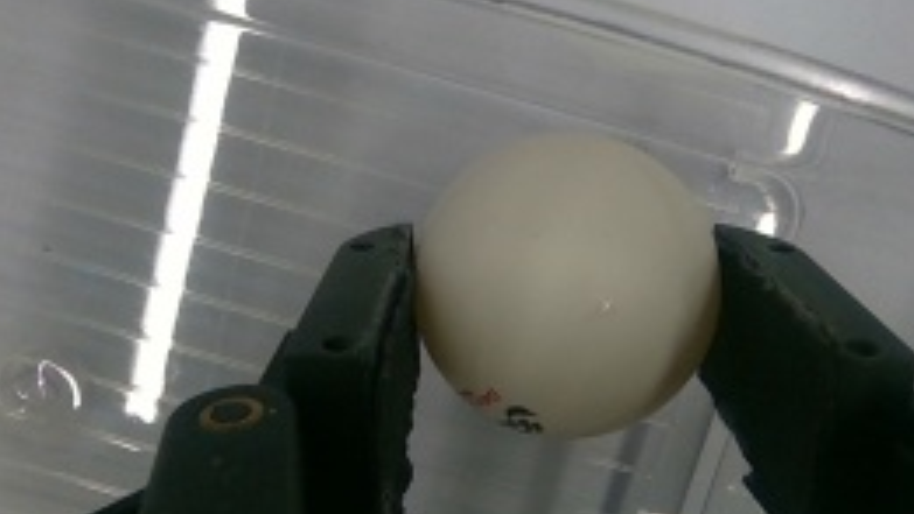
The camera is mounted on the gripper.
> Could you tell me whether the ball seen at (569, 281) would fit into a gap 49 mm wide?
yes
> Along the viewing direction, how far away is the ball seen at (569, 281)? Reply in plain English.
The range from the camera to the ball seen at (569, 281) is 7.5 cm.
